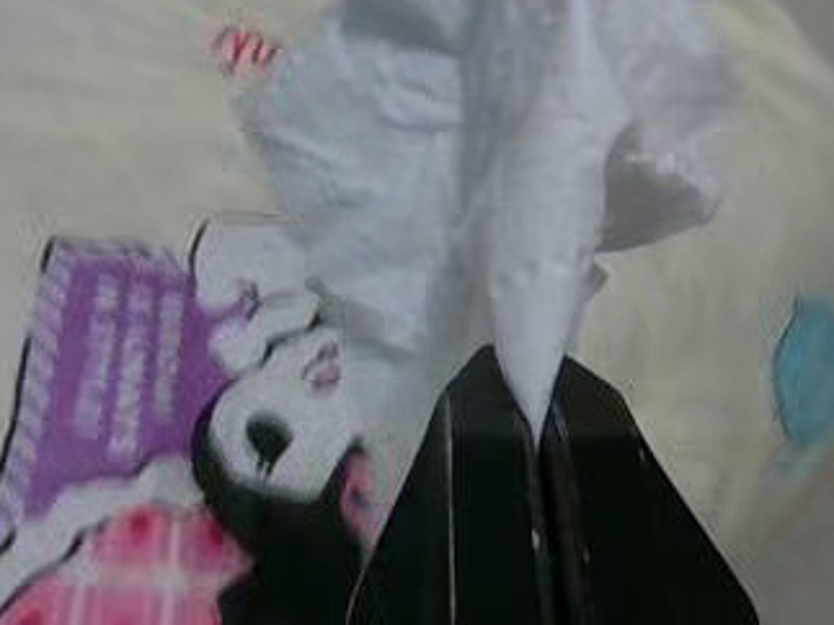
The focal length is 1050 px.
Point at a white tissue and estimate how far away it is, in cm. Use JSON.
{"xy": [499, 114], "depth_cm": 12.9}
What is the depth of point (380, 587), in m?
0.075
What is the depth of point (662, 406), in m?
0.498
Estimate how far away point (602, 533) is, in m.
0.076
